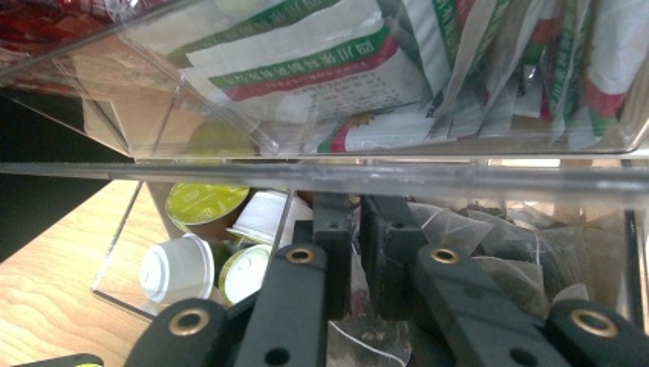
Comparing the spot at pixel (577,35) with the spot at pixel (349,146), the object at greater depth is the spot at pixel (349,146).
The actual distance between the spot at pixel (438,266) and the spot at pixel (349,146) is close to 7.5 cm.
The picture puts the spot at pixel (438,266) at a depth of 6.7 cm.
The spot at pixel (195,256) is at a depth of 21.6 cm.
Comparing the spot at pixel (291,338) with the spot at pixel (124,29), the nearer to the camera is the spot at pixel (291,338).
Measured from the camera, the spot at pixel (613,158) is 9.3 cm away.
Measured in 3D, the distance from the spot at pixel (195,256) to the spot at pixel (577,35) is 21.6 cm.
